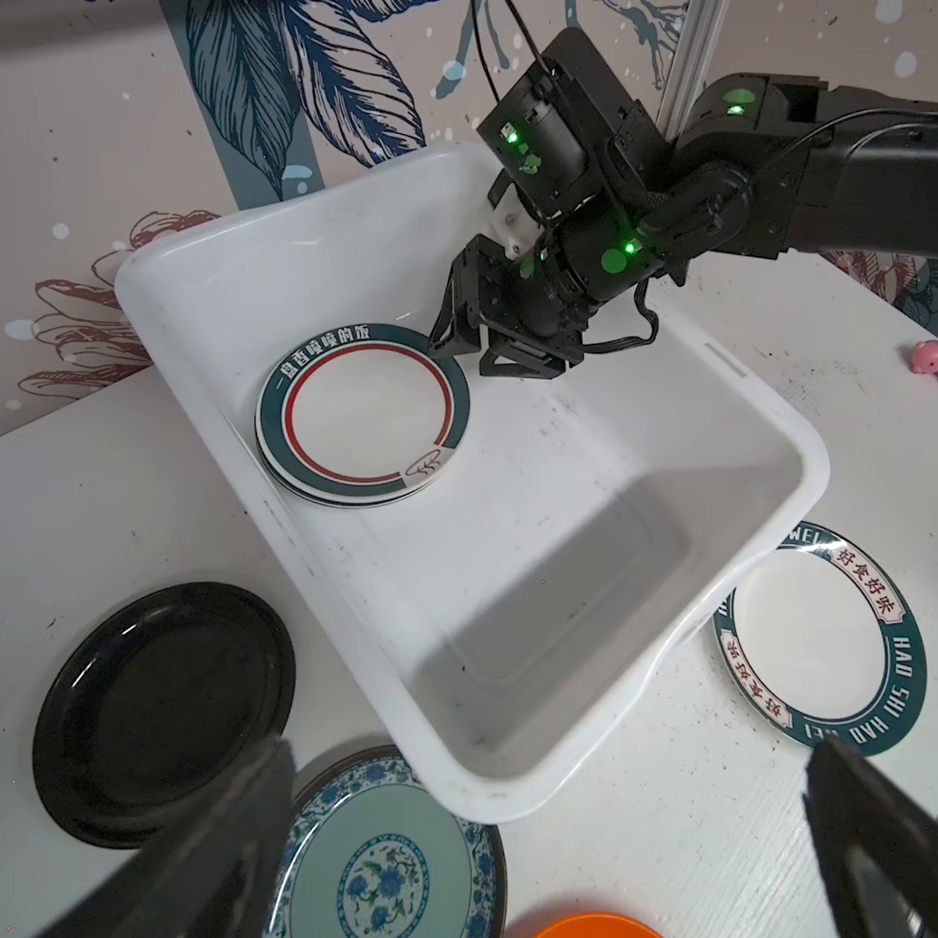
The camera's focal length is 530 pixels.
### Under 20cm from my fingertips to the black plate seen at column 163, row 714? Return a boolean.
False

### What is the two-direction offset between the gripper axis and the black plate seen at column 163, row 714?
Left 25.3cm, down 21.2cm

